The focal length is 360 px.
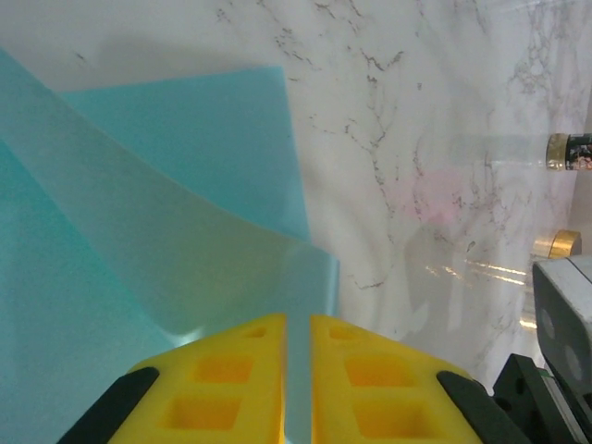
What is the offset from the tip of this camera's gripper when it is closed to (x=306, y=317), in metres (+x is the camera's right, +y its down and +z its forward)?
(0.003, 0.006, 0.037)

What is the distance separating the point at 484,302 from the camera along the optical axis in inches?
11.25

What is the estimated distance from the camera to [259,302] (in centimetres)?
11.4

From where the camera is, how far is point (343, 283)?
0.477ft

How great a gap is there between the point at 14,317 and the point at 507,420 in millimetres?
87

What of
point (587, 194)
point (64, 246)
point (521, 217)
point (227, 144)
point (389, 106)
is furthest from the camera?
point (587, 194)

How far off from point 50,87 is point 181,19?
0.111ft

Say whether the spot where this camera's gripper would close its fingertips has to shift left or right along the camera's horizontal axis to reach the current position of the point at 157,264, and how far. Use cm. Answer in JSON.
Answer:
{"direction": "left", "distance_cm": 3.5}

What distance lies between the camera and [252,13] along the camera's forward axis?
9.8 centimetres

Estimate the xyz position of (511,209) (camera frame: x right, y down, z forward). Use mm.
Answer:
(185, -9, 307)

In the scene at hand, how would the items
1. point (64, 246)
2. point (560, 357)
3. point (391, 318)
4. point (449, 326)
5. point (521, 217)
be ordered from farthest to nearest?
point (521, 217), point (449, 326), point (391, 318), point (560, 357), point (64, 246)

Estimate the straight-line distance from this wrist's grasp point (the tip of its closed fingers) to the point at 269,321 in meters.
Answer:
0.01

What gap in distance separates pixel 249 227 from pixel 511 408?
13.6 cm

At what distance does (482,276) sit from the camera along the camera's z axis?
275mm

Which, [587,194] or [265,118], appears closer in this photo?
[265,118]

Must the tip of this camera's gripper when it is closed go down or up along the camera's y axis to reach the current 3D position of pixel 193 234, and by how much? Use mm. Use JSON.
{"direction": "up", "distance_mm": 26}

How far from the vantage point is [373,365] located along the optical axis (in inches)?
2.76

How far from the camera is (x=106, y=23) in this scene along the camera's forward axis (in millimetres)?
74

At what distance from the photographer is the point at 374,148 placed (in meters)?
0.15

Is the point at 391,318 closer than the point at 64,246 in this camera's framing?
No

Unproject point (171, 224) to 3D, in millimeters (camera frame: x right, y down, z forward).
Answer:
(-31, 1, 90)

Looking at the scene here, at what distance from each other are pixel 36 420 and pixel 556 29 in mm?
456

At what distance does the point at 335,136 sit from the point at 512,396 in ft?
0.43

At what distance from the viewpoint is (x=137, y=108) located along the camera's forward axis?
80mm

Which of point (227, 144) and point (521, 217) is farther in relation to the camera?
point (521, 217)

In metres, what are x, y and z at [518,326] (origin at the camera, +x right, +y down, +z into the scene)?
(0.244, 0.116, 0.391)

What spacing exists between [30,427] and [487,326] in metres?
0.32
